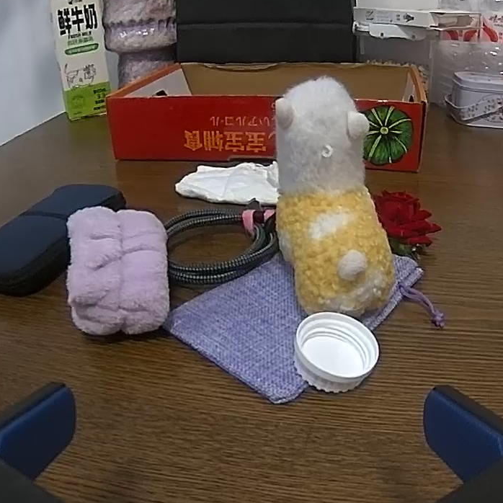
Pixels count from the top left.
[request] The arm nudges the purple drawstring pouch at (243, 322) directly toward the white bottle cap at (336, 348). In which image direction does the purple drawstring pouch move, right or left?
A. left
B. right
[reply] B. right
[request] To have a horizontal scan of the image reach the purple drawstring pouch only after the yellow plush toy, should it begin at the right or left edge?
A. left
B. right
[reply] B. right
[request] If you had to point to where the yellow plush toy is, would you point right or left of centre?
A. left
B. right
[reply] B. right
[request] If rows were numbered upward starting from the bottom edge, which of the purple drawstring pouch or the yellow plush toy would be in a lower-numbered row?
A. the purple drawstring pouch
B. the yellow plush toy
[reply] A. the purple drawstring pouch
[request] If a scanner read this picture from top to bottom, which of the yellow plush toy or the white bottle cap at (336, 348) would get scanned last?
A. the white bottle cap
B. the yellow plush toy
[reply] A. the white bottle cap
